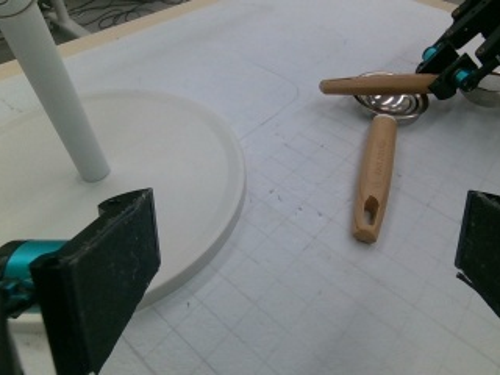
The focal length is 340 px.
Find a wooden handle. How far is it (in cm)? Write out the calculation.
Location: (374, 188)
Opposite edges: (360, 176), (389, 181)
Size in pixels = √((389 − 360)² + (181 − 176)²) = 29 px
True size ≈ 2.1 cm
Distance from the camera = focal length × true size / size in pixels = 340 × 2.1 / 29 = 24.6 cm
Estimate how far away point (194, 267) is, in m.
0.195
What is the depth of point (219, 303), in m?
0.188
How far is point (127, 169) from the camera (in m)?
0.238
